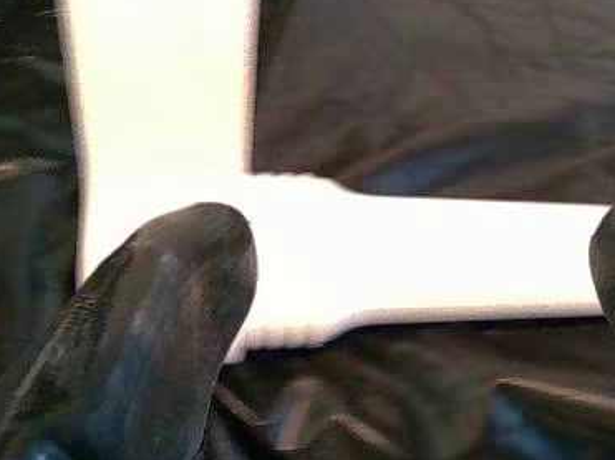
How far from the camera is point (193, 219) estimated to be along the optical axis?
9.1 centimetres

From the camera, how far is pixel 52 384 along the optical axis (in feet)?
0.206

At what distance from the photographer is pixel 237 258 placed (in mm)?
90

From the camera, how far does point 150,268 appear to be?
7.6cm

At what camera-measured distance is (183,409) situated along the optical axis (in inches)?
3.11

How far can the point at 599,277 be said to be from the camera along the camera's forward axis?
9.6cm

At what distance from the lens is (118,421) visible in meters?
0.067
